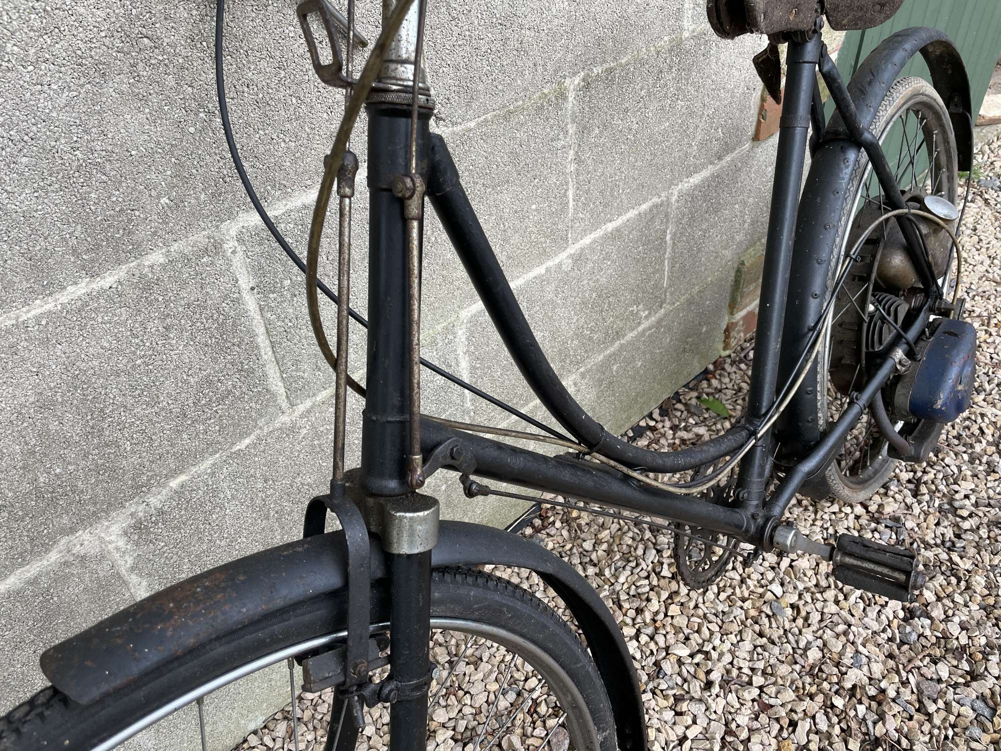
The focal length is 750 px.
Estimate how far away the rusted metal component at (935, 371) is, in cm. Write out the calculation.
Edge pixels: (943, 318), (943, 423)
Real size ≈ 16.0 cm
Apparent size = 423 - 318 = 105 px
Depth = focal length · real size / apparent size = 750 · 16.0 / 105 = 114.3 cm
